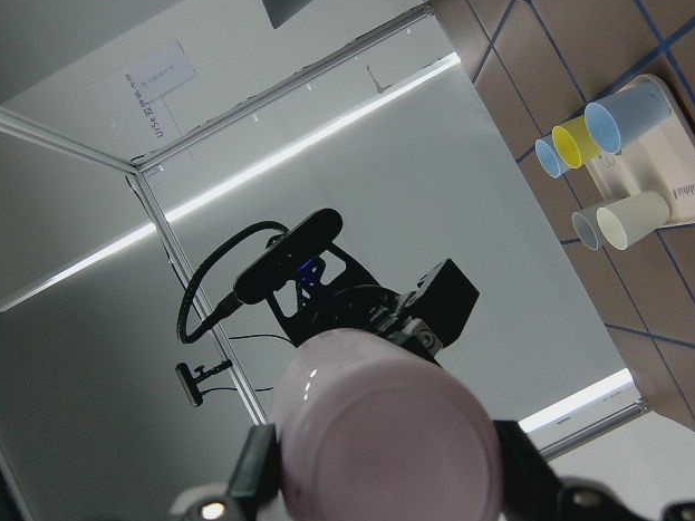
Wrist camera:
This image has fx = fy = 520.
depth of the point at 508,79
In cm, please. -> 113 centimetres
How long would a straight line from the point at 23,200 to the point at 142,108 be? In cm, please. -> 77 centimetres
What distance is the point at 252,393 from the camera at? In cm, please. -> 142 centimetres
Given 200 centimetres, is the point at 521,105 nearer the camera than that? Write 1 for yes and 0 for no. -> 1
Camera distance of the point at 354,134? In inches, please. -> 101 inches
